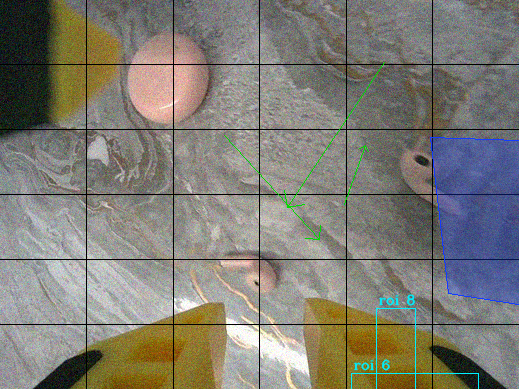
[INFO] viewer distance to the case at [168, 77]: 166 mm
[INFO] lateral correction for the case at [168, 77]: Left
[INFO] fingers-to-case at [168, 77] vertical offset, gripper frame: Up by 57 mm
